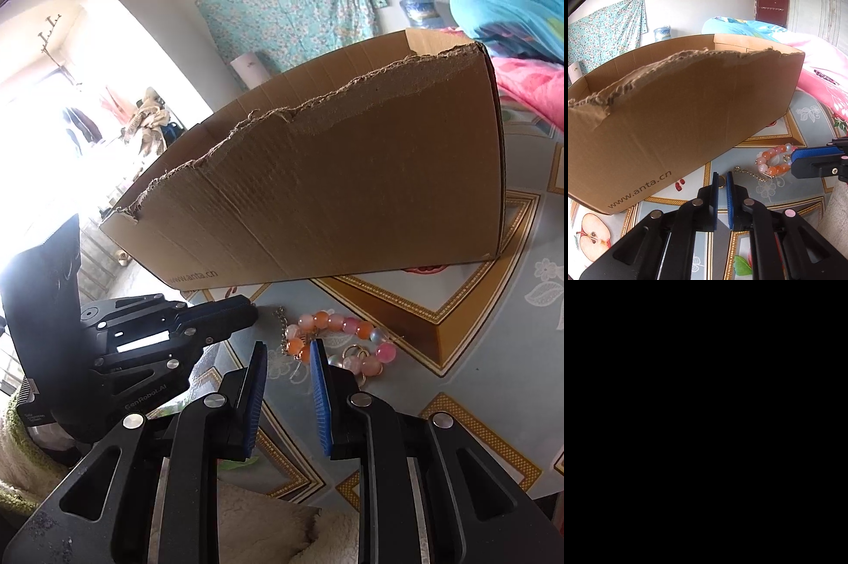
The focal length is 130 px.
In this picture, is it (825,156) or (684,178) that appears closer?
(825,156)

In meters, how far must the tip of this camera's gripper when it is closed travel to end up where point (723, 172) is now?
0.010

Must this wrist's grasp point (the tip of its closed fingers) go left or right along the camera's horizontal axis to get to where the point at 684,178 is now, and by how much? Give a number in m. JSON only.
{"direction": "left", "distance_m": 0.037}

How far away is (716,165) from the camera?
0.143 meters

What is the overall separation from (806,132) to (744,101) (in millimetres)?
142

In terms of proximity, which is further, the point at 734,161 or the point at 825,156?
the point at 734,161

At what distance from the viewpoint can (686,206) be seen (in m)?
0.076

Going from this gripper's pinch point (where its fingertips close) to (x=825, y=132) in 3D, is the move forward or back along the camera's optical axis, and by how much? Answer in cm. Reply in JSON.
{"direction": "forward", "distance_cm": 3.2}

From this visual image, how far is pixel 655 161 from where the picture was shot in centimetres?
9.5

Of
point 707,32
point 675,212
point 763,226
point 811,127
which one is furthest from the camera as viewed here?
point 707,32

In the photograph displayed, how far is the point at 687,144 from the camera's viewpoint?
0.105m

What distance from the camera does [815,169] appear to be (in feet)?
0.258

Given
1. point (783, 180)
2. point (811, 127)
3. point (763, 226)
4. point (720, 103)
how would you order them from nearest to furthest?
point (763, 226), point (720, 103), point (783, 180), point (811, 127)

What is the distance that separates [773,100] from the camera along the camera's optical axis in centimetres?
14.0

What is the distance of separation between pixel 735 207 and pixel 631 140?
76 millimetres

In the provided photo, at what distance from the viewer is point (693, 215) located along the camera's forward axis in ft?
0.227

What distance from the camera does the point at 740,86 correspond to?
0.094m

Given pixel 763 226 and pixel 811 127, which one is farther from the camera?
pixel 811 127

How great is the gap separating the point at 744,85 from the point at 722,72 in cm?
2.8

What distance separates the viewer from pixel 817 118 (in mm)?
177

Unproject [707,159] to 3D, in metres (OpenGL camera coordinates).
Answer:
(0.000, -0.020, -0.139)

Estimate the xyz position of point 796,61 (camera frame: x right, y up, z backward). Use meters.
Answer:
(0.106, 0.100, -0.114)

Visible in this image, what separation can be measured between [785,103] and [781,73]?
0.073m

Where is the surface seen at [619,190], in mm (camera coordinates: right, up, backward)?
(-76, -41, -88)

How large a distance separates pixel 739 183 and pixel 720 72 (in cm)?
10.4

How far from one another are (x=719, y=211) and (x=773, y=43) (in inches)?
9.51

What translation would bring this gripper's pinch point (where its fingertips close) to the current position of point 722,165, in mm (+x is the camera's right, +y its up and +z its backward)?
(3, 12, -14)
